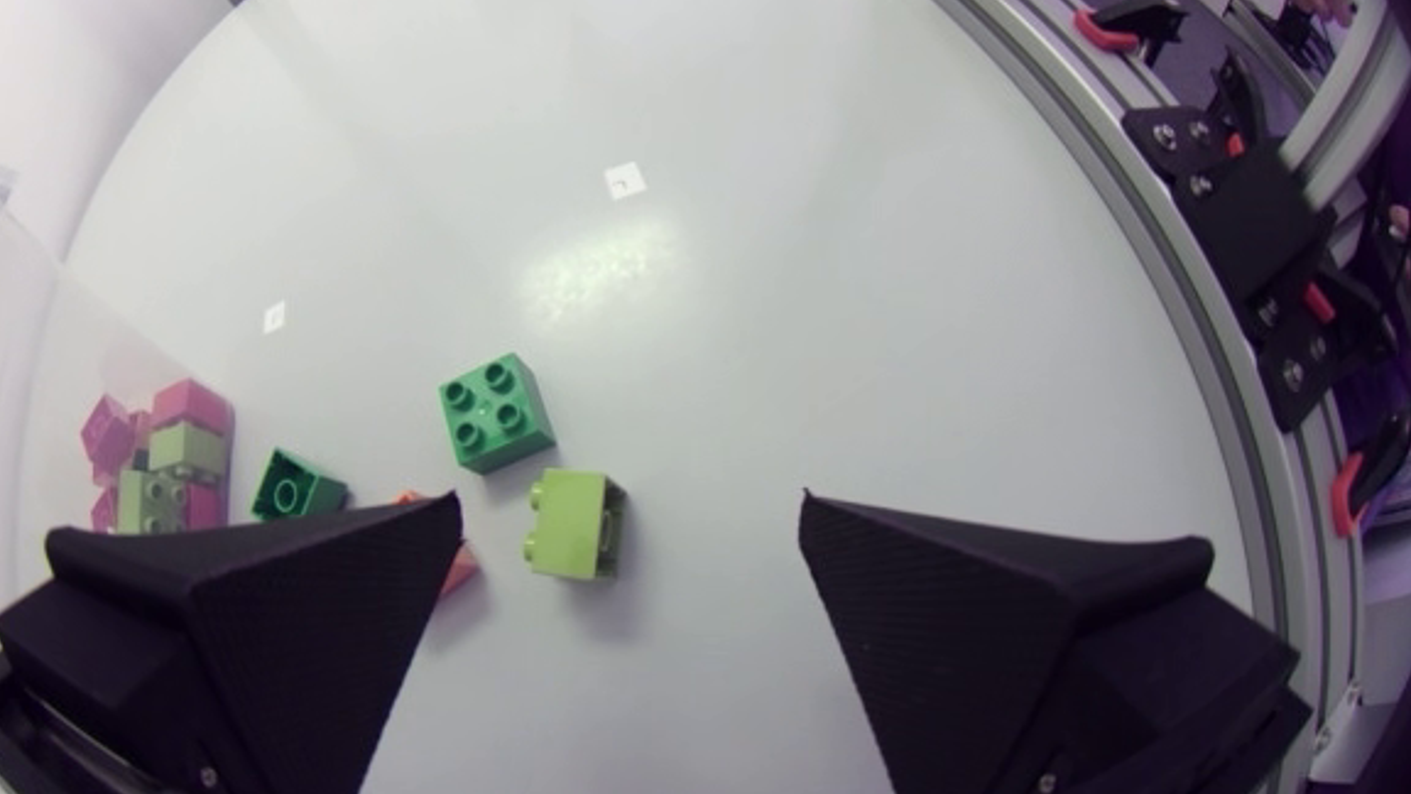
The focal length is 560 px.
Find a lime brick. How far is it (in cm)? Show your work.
Pixel: (574, 523)
Endpoints: (566, 579), (581, 470)
Apparent size = sqrt((581 - 566)**2 + (579 - 470)**2) = 110 px
Real size ~ 3.2 cm
Distance from the camera = focal length * real size / apparent size = 560 * 3.2 / 110 = 16.3 cm
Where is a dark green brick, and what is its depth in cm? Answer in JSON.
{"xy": [297, 486], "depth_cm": 19.0}
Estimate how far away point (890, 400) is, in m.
0.179
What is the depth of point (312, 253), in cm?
26.4
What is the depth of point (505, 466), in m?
0.198
